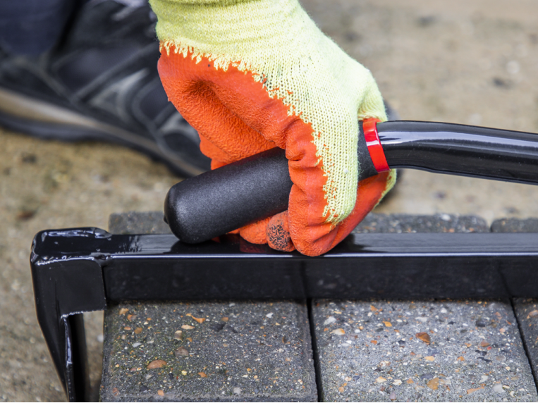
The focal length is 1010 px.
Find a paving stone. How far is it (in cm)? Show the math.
Pixel: (414, 363)
Endpoints: (317, 346), (527, 359)
Size in pixels = sqrt((527 - 317)^2 + (359 - 346)^2) = 210 px
Real size: about 10.4 cm
Distance = focal length * real size / size in pixels = 1010 * 10.4 / 210 = 50.0 cm
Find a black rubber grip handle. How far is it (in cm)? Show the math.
Pixel: (238, 195)
Endpoints: (164, 218), (367, 151)
Size in pixels = sqrt((367 - 164)^2 + (218 - 151)^2) = 214 px
Real size: about 10.3 cm
Distance = focal length * real size / size in pixels = 1010 * 10.3 / 214 = 48.6 cm
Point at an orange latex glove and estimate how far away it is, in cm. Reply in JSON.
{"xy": [273, 106], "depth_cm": 46.4}
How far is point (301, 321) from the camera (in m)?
0.52
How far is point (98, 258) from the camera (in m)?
0.50
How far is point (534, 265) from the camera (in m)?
0.51
